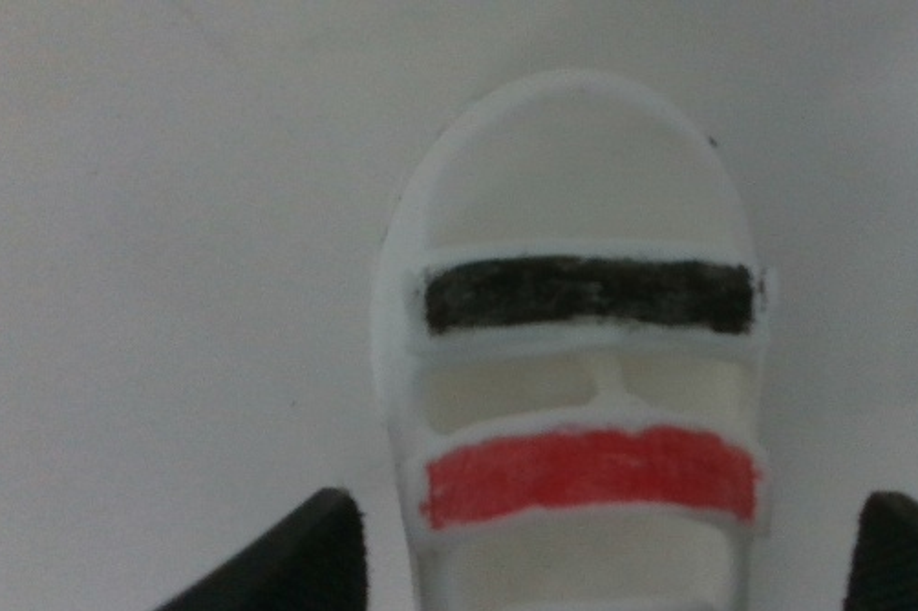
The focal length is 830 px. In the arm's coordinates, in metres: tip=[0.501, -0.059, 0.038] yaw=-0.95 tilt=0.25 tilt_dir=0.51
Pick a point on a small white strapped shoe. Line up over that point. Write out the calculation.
Small white strapped shoe: pixel (575, 366)
Going straight down, the gripper lands at: (611, 548)
Gap right in the picture: about -0.006 m
Gap up in the picture: about 0.028 m
Picture right, in the arm's axes = (cos(yaw), sin(yaw)) = (cos(-0.95), sin(-0.95)) = (0.582, -0.813)
Picture up, in the arm's axes = (-sin(yaw), cos(yaw)) = (0.813, 0.582)
Move = gap right * picture right + gap up * picture up = -0.006 * (0.582, -0.813) + 0.028 * (0.813, 0.582) = (0.019, 0.021) m
Target = tip + move = (0.501, -0.059) + (0.019, 0.021) = (0.520, -0.038) m
Distance to move = sqrt(0.019^2 + 0.021^2) = 0.028 m
Lined up to begin with (within 0.02 m)? 0.028 >= 0.02, so no
